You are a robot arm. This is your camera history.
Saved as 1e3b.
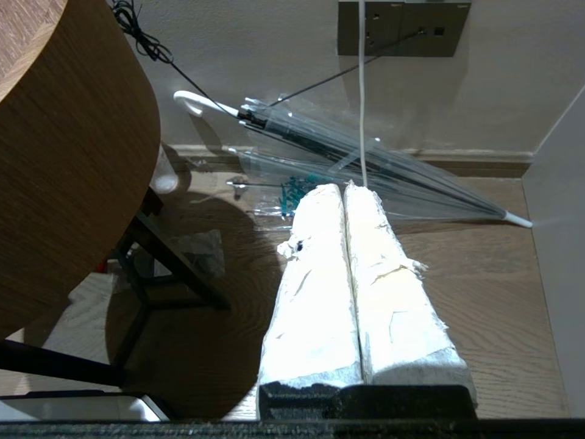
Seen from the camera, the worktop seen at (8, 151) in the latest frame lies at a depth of 9.0 in.
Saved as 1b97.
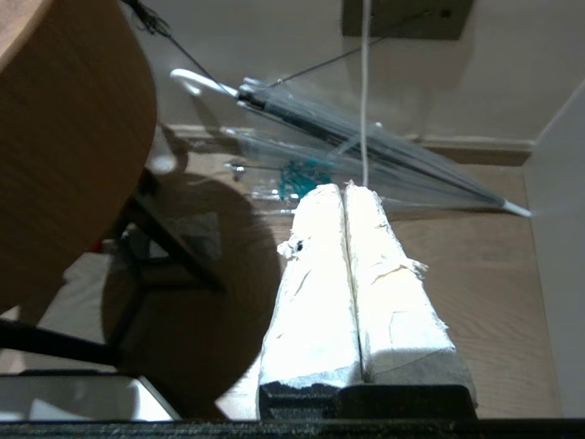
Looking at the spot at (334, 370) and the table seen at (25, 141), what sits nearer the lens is the spot at (334, 370).
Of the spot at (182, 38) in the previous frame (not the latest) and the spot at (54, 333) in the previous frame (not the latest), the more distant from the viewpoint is the spot at (54, 333) in the previous frame (not the latest).
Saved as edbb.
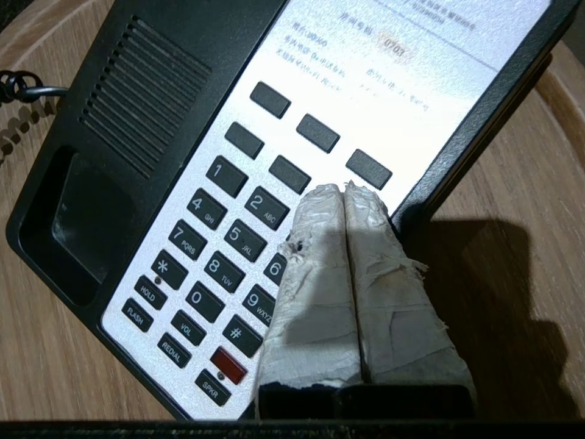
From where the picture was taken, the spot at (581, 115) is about 5.5 in away.
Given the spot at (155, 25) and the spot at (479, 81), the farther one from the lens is the spot at (155, 25).
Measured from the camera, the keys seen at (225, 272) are 6.1 in away.
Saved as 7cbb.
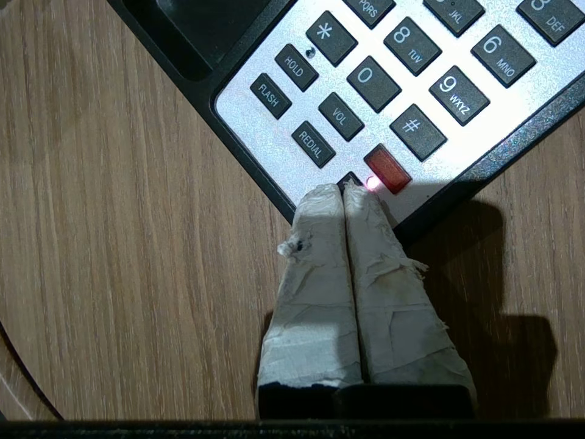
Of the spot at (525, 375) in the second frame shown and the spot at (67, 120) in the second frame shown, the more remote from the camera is the spot at (525, 375) in the second frame shown.
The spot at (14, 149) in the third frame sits 9.0 in from the camera.
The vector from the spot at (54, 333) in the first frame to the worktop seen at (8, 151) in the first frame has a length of 25.9 in.
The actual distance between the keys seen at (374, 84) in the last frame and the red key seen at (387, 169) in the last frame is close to 1.1 in.
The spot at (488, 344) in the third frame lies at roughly 6.2 in from the camera.
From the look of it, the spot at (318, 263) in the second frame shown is 3.5 in from the camera.
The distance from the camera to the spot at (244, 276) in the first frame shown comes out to 30.5 in.
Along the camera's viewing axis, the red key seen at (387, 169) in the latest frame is 4.8 in out.
